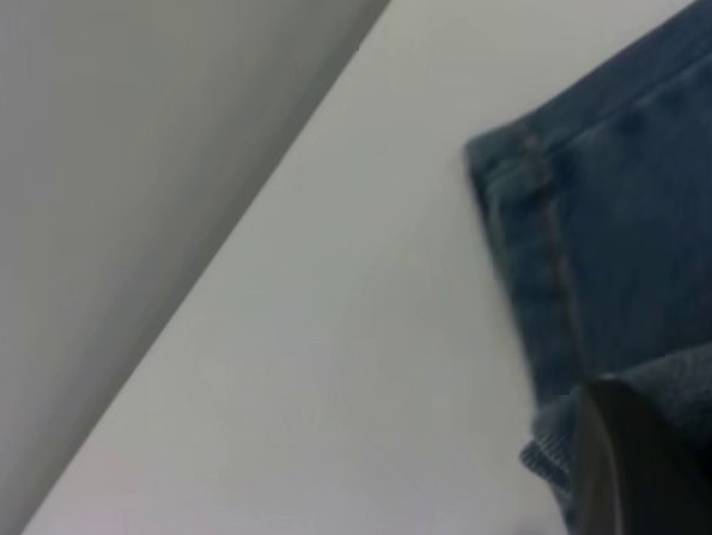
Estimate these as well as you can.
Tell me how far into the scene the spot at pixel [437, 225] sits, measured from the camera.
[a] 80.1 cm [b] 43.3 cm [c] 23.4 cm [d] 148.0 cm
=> [c]
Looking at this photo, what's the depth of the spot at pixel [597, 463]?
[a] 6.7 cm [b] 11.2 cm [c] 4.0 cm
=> [b]
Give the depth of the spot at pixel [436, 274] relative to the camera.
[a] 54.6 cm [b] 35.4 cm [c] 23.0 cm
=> [c]
